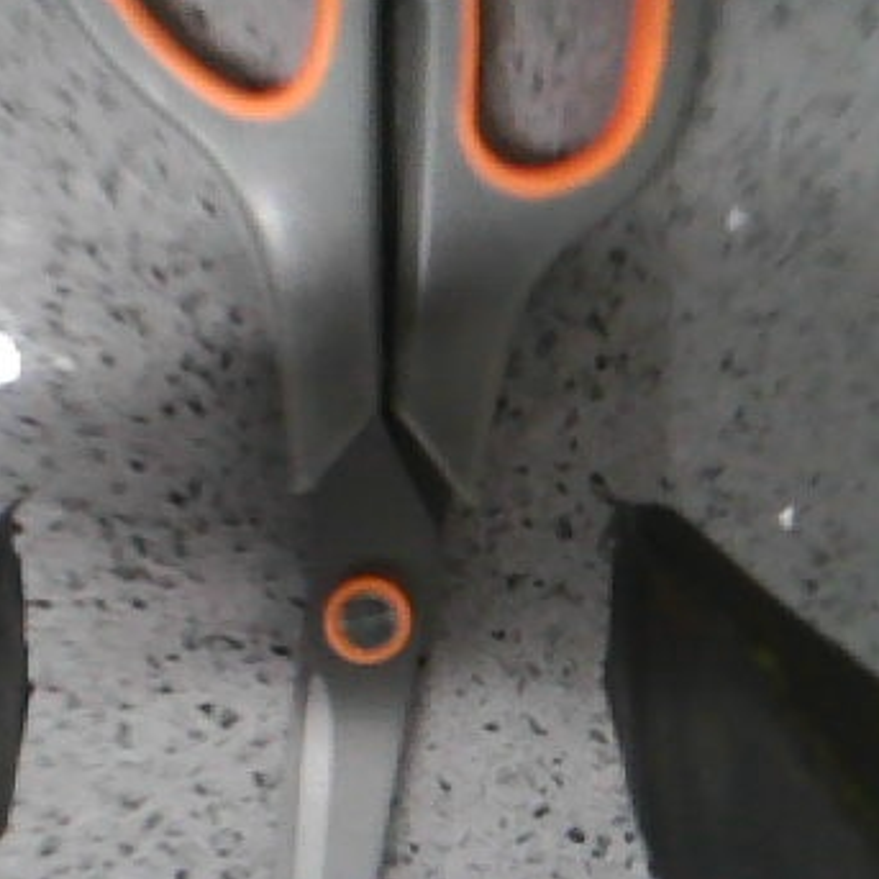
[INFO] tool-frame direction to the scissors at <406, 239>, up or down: up
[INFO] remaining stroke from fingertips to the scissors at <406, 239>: 3.9 centimeters
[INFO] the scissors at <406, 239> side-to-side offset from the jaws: right by 1.0 centimeters
